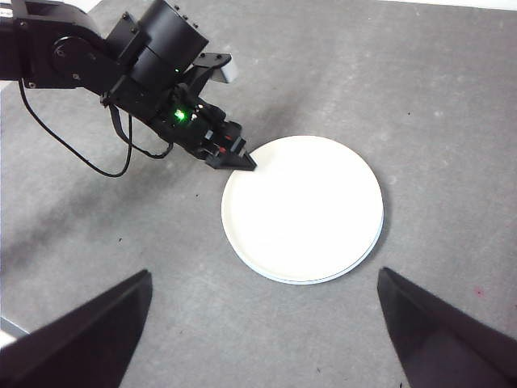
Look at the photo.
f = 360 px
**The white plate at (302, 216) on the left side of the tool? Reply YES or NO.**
NO.

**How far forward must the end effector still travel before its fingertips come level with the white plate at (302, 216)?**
Approximately 332 mm.

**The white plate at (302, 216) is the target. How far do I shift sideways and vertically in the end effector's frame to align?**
Right by 49 mm and down by 131 mm.

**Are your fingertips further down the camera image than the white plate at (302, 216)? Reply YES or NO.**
YES.

